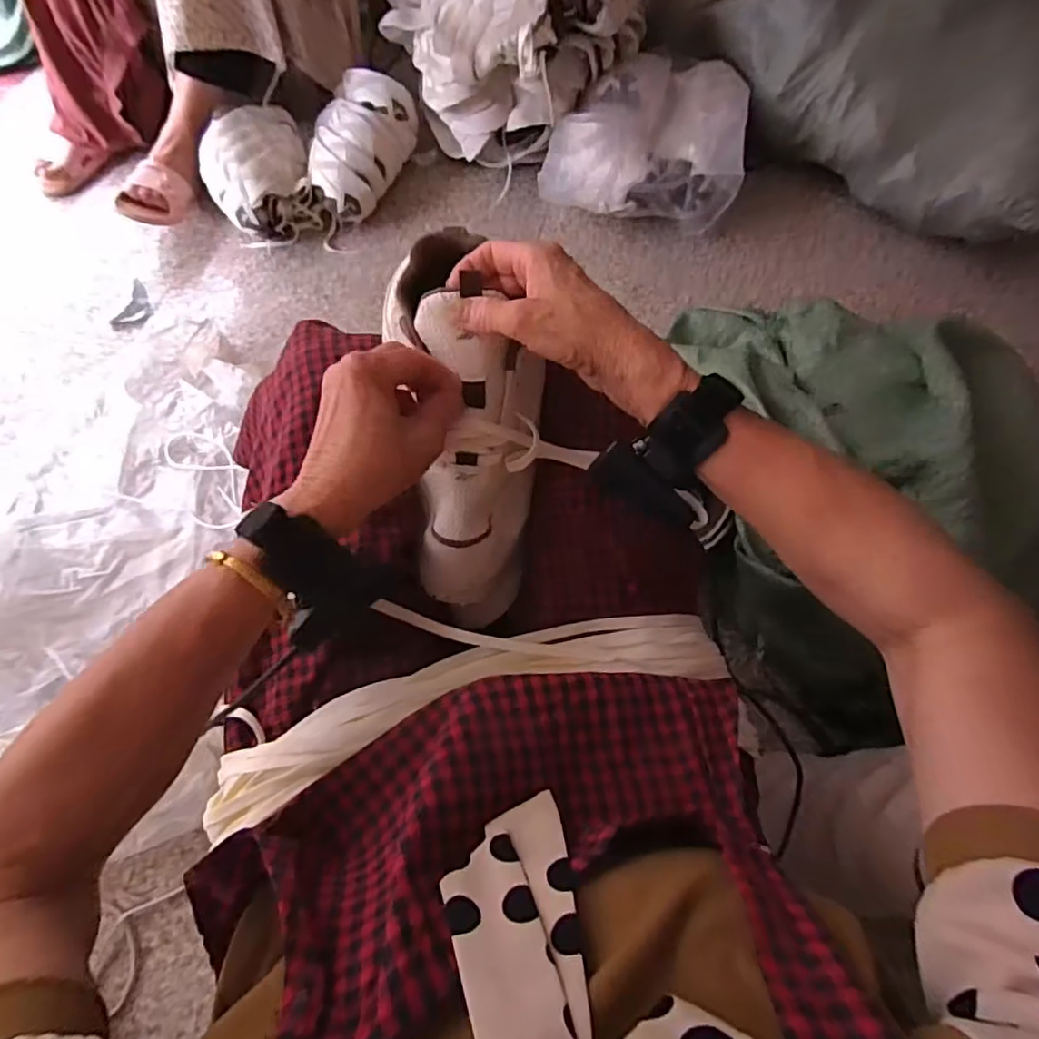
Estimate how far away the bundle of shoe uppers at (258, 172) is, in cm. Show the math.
Endpoints: (252, 105), (252, 235)
Actual size ≈ 24.0 cm
Size in pixels = 235 − 105 = 130 px
Focal length ≈ 600 px
Depth = focal length × actual size ÷ size in pixels = 600 × 24.0 ÷ 130 = 110.8 cm
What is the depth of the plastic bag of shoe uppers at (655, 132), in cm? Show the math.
Endpoints: (537, 175), (744, 175)
Actual size ≈ 39.6 cm
Size in pixels = 744 − 537 = 207 px
Depth = focal length × actual size ÷ size in pixels = 600 × 39.6 ÷ 207 = 114.8 cm
